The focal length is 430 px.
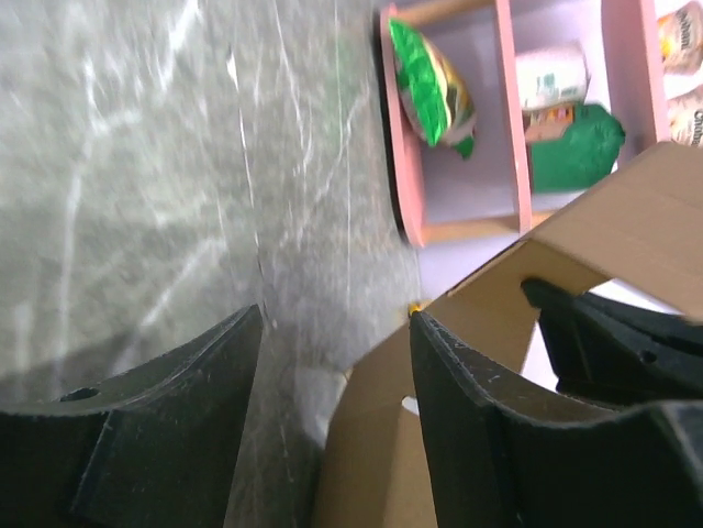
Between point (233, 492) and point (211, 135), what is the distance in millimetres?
189

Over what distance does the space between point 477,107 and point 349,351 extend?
612 millimetres

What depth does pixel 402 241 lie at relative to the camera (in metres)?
0.70

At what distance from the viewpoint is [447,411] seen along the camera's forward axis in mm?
93

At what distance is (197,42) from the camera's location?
0.23 meters

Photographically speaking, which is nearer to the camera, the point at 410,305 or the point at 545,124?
the point at 545,124

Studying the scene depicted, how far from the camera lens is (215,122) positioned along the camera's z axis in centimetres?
24.0

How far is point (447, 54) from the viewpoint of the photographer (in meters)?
0.83

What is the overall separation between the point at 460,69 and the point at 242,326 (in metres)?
0.84

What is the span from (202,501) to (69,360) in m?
0.08

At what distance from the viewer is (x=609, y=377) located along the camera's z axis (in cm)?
26.9

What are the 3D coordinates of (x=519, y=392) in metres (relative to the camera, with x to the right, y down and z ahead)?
(0.031, 0.023, 0.079)

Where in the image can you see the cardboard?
[385,440]

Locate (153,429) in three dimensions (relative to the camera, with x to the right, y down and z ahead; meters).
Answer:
(-0.033, 0.028, 0.072)

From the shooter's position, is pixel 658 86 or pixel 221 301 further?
pixel 658 86

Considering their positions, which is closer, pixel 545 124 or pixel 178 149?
pixel 178 149

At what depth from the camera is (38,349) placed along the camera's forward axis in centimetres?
13.6

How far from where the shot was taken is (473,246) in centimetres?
84.7
